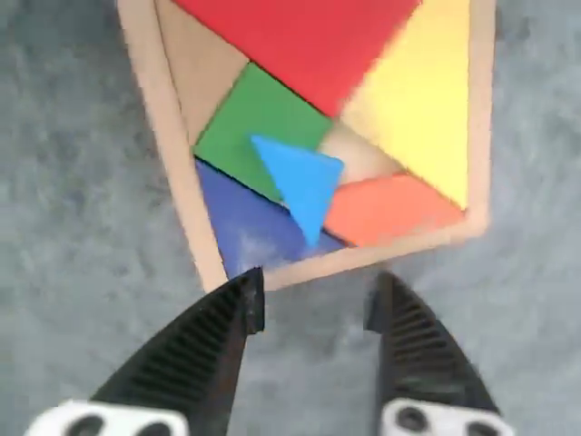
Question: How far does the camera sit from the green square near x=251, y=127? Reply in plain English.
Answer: 14.0 centimeters or so.

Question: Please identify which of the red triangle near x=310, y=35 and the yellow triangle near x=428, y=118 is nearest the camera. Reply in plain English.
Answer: I'd say the red triangle.

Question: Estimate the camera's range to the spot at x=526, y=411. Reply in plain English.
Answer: 23.5 centimeters or so.

